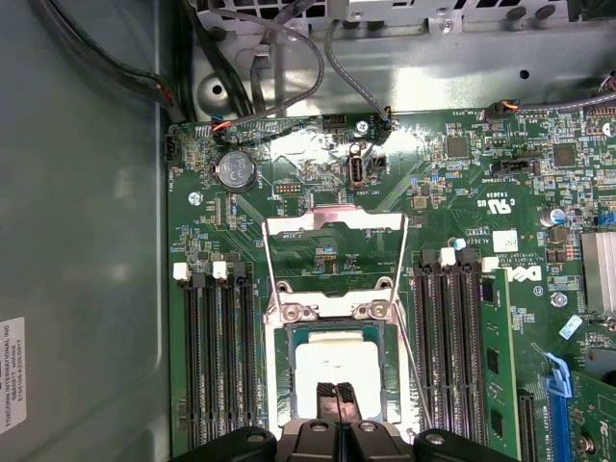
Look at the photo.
**Question:** How far is it from the point at x=585, y=206 over to the point at x=411, y=183, in cm?
**Answer:** 9 centimeters

**Question:** How much more remote from the camera is the point at x=585, y=206 than the point at x=502, y=331, in cm?
**Answer:** 3 centimeters

**Question:** What's the z-distance of the point at x=601, y=241 from the camera, in cm?
**Answer:** 19 centimeters

**Question:** Could you estimate how far the point at x=553, y=445 is from the camera, in cm?
**Answer:** 19 centimeters

